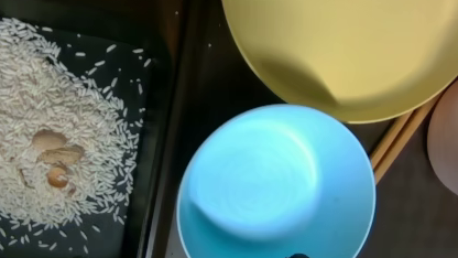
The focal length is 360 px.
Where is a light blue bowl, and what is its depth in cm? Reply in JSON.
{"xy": [276, 192], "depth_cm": 24.8}
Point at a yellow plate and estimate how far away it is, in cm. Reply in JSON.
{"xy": [360, 21], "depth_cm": 24.0}
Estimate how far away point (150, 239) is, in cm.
23.6
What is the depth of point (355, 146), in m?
0.207
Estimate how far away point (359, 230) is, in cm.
21.7
